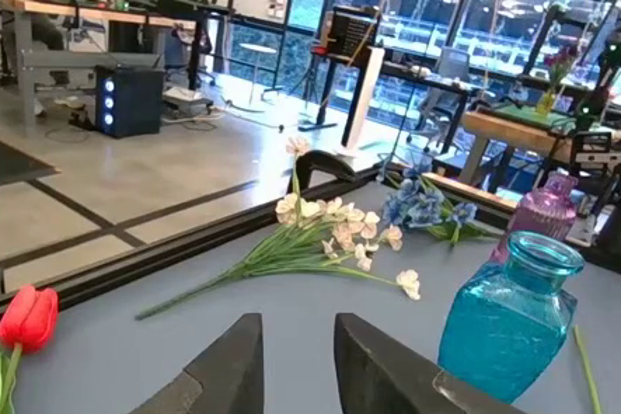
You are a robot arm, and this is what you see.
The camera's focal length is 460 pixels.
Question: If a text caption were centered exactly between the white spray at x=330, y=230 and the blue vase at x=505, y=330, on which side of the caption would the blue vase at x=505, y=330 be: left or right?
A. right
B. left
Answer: A.

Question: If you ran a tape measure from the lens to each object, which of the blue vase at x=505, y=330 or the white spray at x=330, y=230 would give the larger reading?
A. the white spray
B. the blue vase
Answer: A.

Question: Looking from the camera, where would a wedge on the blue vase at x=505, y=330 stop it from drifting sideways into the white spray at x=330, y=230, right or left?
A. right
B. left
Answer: B.

